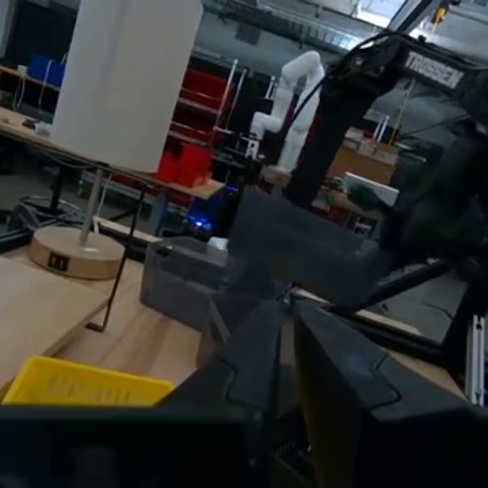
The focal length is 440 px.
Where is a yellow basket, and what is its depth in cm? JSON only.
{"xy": [54, 381], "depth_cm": 32.1}
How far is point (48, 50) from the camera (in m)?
4.06
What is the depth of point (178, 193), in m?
2.33
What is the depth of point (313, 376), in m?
0.09
